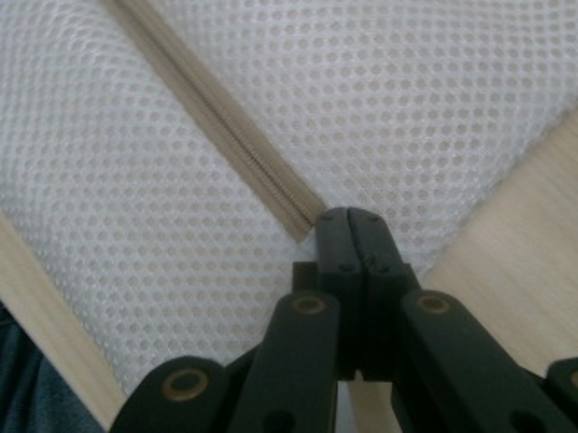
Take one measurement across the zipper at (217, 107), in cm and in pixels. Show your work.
Actual size ~ 1.2 cm
Edge pixels: (198, 124), (231, 96)
Size in pixels = sqrt((231 - 198)**2 + (124 - 96)**2) = 43 px
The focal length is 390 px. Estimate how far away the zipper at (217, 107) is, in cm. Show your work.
Distance = focal length * actual size / size in pixels = 390 * 1.2 / 43 = 10.9 cm
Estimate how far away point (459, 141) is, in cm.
10.5
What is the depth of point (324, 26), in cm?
11.4
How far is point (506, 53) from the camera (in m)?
0.110
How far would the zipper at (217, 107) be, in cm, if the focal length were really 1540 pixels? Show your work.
Distance = focal length * actual size / size in pixels = 1540 * 1.2 / 43 = 43.0 cm
